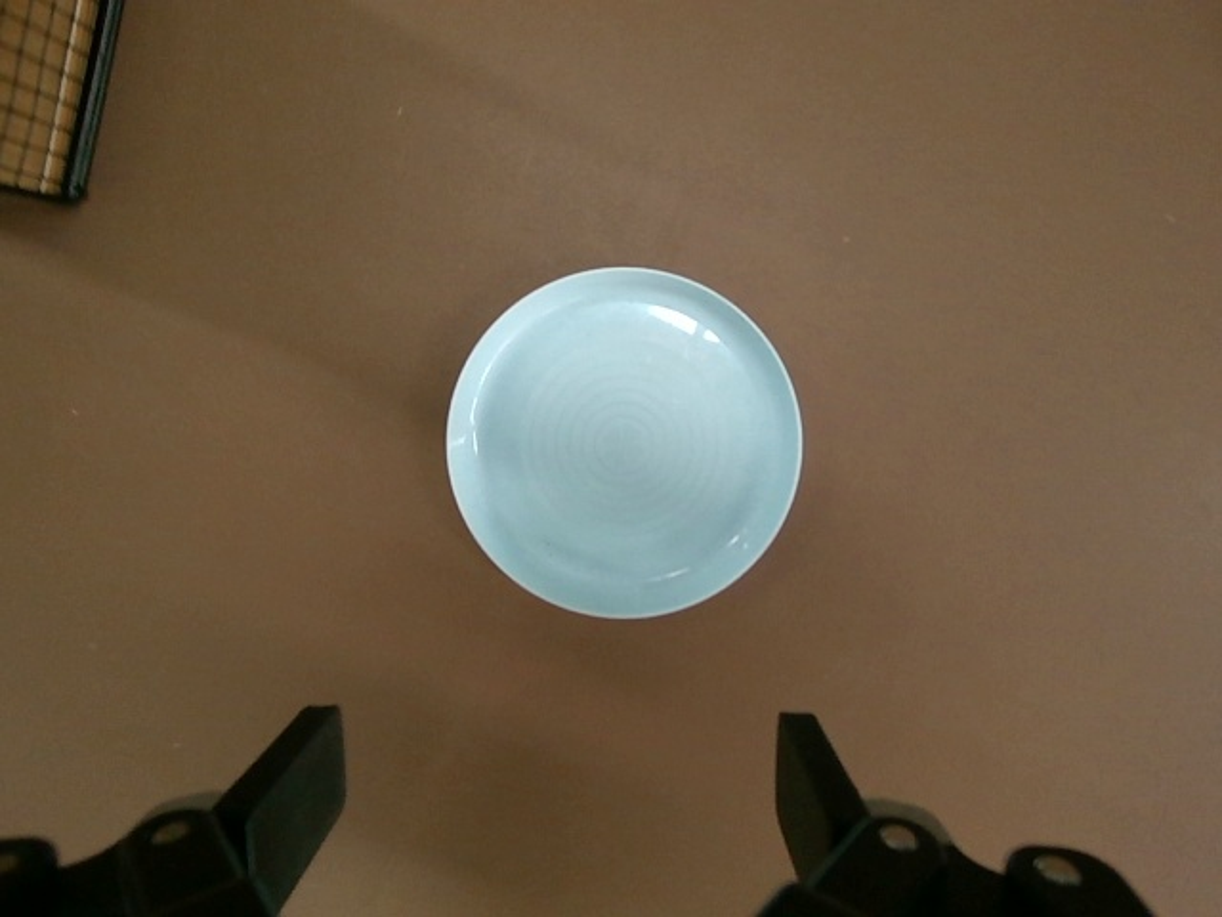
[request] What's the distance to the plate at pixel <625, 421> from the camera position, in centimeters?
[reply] 39.3 cm
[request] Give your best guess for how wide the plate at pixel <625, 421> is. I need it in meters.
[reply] 0.183 m
